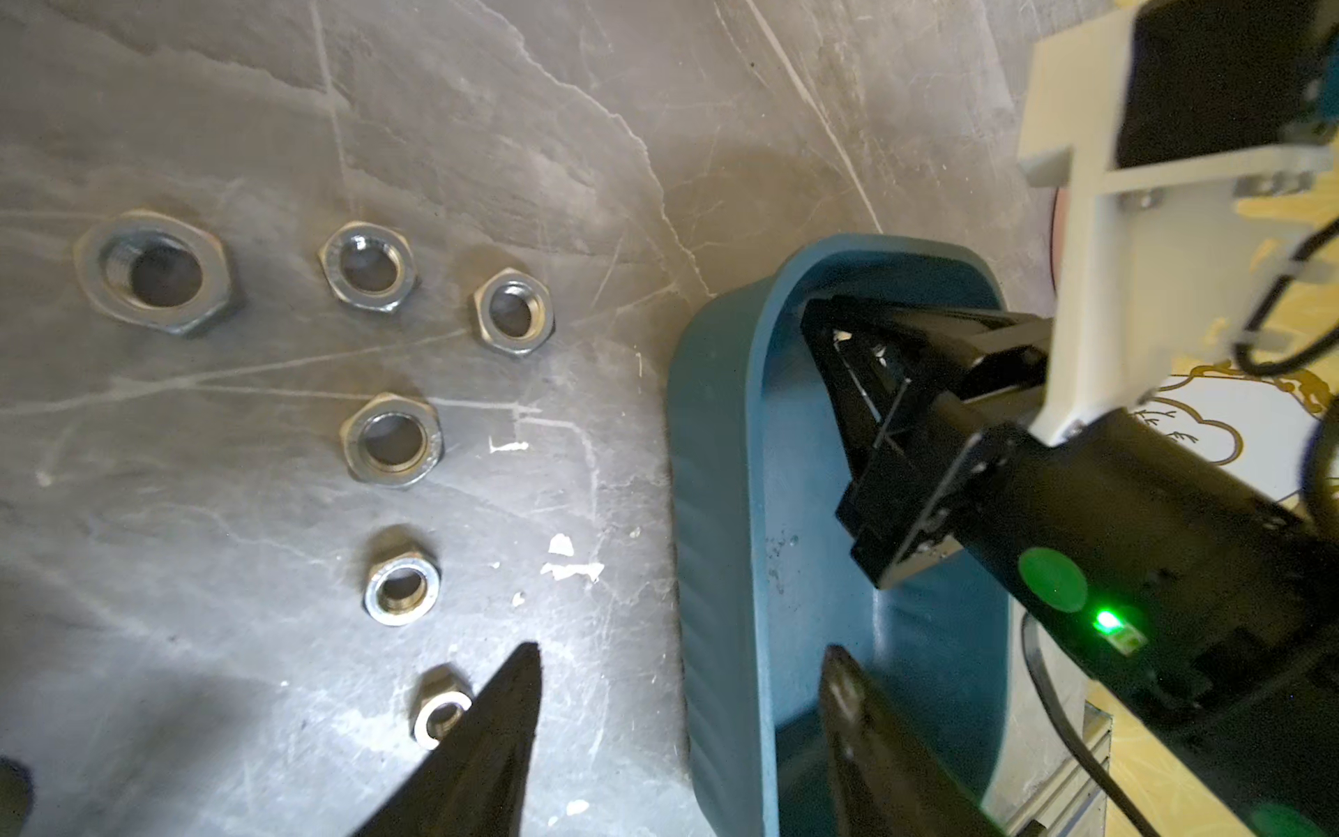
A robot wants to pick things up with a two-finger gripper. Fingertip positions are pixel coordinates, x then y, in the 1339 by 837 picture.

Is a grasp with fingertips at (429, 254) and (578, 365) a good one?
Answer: No

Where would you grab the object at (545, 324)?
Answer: [[488, 402], [532, 229]]

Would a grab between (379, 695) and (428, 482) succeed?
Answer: No

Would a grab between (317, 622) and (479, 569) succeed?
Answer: Yes

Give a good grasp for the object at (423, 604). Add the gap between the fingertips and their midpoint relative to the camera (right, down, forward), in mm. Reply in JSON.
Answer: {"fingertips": [[319, 611], [475, 561]], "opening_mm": 41, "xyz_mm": [-81, 50, 140]}

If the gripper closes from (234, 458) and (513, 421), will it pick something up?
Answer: Yes

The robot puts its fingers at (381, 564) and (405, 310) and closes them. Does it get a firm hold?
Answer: No

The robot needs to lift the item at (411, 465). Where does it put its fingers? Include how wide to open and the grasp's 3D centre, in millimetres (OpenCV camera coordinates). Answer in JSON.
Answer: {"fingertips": [[297, 473], [474, 407]], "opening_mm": 47, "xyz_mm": [-82, 9, 137]}

